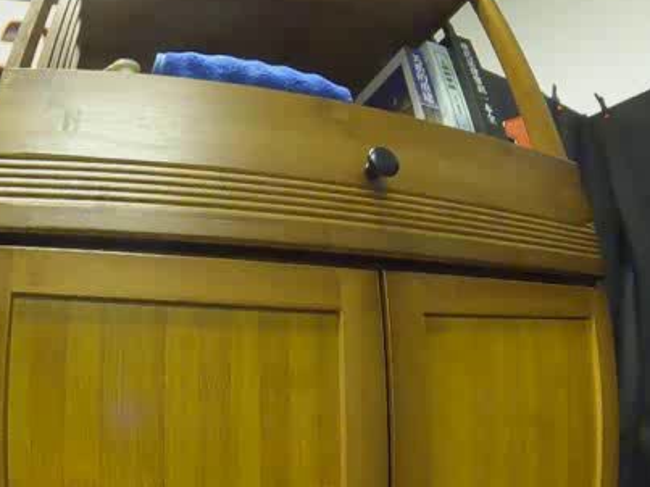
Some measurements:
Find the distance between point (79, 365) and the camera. In camera coordinates, point (79, 365) has a depth of 24.9 cm.
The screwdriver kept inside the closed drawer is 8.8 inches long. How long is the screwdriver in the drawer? 8.8 inches
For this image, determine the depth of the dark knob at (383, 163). Measured from the camera, the dark knob at (383, 163) is 37.6 cm away.
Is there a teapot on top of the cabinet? No, there isn't.
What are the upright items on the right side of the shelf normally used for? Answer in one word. Reading
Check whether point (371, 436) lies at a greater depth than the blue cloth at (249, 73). no
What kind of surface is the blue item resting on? A wooden cabinet shelf
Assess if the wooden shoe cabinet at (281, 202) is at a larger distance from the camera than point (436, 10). no
